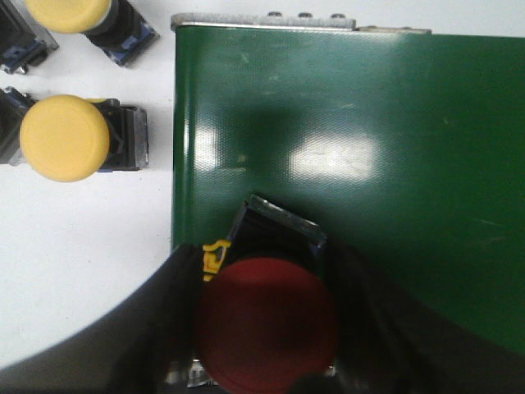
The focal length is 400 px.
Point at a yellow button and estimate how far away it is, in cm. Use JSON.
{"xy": [64, 131], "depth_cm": 17.3}
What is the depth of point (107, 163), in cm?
20.7
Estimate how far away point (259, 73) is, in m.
0.174
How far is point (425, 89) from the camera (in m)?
0.172
